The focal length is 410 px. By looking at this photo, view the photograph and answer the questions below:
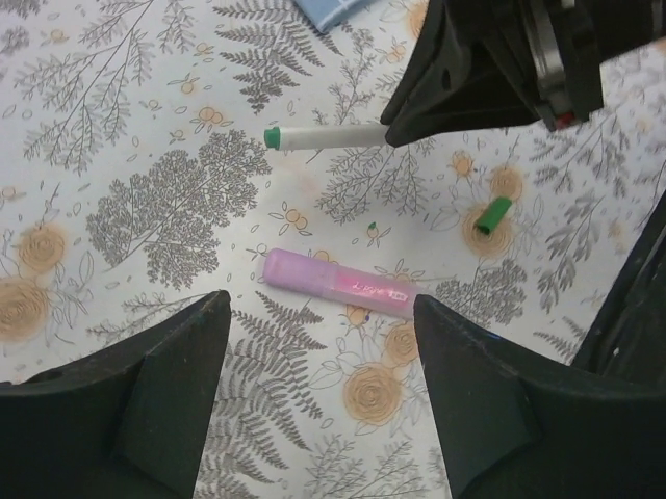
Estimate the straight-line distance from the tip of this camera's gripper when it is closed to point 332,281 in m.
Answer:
0.120

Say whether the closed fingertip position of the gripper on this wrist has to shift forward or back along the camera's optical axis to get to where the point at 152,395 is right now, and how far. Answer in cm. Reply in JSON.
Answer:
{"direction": "back", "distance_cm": 6.6}

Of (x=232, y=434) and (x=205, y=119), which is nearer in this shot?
(x=232, y=434)

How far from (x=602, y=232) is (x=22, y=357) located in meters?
0.423

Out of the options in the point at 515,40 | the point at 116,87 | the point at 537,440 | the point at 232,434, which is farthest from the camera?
the point at 116,87

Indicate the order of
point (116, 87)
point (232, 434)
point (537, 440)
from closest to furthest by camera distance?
point (537, 440), point (232, 434), point (116, 87)

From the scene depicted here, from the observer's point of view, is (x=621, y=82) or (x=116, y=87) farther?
(x=621, y=82)

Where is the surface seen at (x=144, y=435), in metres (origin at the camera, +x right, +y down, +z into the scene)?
(-0.036, 0.036, 0.080)

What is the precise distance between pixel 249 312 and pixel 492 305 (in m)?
0.176

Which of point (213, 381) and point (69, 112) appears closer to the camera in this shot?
point (213, 381)

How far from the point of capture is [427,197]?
0.999 ft

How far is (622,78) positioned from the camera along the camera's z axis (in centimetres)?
34.5

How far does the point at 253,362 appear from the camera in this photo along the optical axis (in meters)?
0.270

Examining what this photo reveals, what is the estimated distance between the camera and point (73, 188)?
10.65 inches

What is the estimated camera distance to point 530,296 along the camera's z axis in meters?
0.305

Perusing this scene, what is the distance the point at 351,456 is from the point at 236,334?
4.40 inches

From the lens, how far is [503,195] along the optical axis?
31.3 cm

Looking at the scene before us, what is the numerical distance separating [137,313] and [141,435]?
0.673 ft

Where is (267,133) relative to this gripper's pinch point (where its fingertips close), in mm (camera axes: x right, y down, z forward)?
(-29, -81, 67)

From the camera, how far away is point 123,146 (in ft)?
0.916

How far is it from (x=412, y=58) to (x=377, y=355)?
0.611 feet

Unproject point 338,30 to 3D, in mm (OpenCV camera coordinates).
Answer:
(11, -173, 314)

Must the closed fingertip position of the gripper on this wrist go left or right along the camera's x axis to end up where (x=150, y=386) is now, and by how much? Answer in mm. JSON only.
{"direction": "left", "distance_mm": 34}

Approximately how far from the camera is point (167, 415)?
0.300ft

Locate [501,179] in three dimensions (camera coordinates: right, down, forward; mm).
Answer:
(137, -57, 315)

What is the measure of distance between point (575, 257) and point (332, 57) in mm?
243

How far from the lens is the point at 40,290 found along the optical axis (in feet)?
0.849
